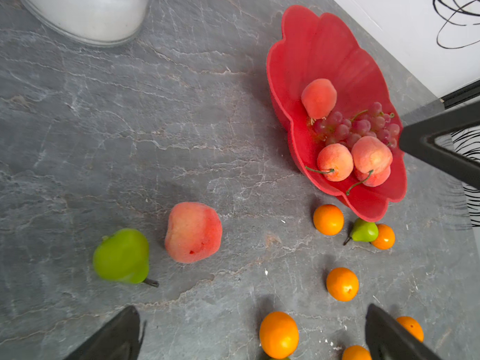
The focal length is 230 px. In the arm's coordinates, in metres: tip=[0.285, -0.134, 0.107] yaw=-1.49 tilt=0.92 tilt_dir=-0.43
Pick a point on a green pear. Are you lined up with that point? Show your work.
Green pear: at (122, 256)
Where the gripper would land if it went straight down: (176, 292)
Offset right in the picture ~ -0.042 m
Offset up in the picture ~ 0.023 m
Picture right, in the arm's axes = (cos(yaw), sin(yaw)) = (cos(-1.49), sin(-1.49)) = (0.081, -0.997)
Picture up, in the arm's axes = (-sin(yaw), cos(yaw)) = (0.997, 0.081)
Move = offset right * picture right + offset up * picture up = -0.042 * (0.081, -0.997) + 0.023 * (0.997, 0.081) = (0.020, 0.044) m
Goal = tip + move = (0.285, -0.134) + (0.020, 0.044) = (0.305, -0.090) m
Length of the move = sqrt(0.020**2 + 0.044**2) = 0.048 m
Lined up (within 0.02 m)? 0.048 >= 0.02, so no
